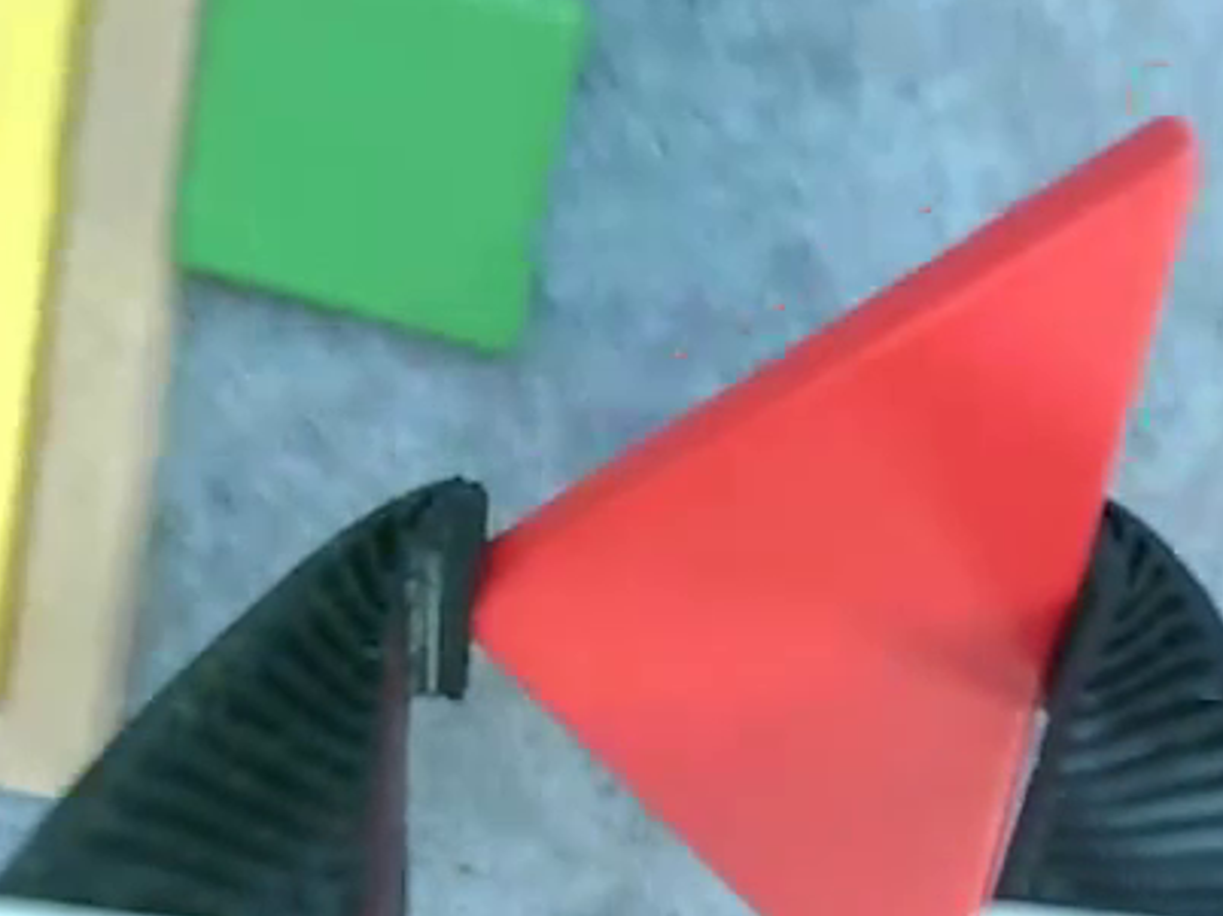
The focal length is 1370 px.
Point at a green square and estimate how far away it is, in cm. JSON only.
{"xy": [378, 95], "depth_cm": 12.9}
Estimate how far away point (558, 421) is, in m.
0.15
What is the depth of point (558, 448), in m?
0.15
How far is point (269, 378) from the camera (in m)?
0.15
